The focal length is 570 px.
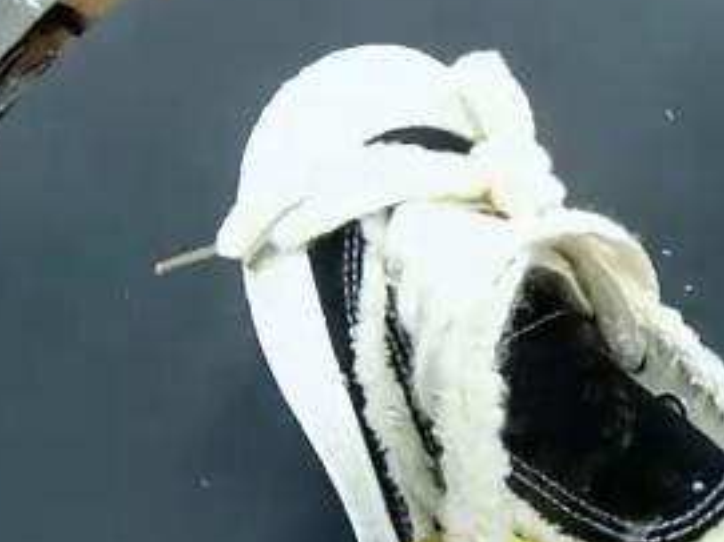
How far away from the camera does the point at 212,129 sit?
1.094 feet

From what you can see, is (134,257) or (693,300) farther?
(134,257)

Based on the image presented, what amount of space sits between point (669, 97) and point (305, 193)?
267 millimetres

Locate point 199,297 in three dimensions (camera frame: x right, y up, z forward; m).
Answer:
(-0.085, -0.012, 0.284)

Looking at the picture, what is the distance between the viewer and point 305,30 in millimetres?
361

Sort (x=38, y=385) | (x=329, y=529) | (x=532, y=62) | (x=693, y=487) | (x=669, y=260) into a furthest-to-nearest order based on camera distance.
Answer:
(x=532, y=62) → (x=38, y=385) → (x=669, y=260) → (x=329, y=529) → (x=693, y=487)

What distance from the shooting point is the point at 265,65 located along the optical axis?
351 mm

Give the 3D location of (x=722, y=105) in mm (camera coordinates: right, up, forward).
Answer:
(216, 110, 288)

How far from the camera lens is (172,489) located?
0.244 metres

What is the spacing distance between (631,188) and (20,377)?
361 millimetres

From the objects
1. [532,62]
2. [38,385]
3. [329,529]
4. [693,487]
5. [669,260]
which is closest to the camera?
[693,487]

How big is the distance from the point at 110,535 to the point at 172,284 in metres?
0.133

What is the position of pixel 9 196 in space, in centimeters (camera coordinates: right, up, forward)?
(-26.0, 6.0, 35.2)

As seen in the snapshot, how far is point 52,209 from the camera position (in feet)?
1.099

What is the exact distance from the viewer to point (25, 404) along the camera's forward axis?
0.914 ft

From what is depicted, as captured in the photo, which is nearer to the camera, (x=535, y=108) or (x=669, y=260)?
(x=669, y=260)

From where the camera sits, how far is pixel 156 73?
1.219 ft

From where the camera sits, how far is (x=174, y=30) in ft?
1.287

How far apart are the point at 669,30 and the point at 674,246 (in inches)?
6.98

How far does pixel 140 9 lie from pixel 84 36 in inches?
2.23

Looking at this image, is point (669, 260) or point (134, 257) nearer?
point (669, 260)

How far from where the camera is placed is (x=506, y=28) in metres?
0.336

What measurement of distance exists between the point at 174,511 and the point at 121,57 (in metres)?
0.330
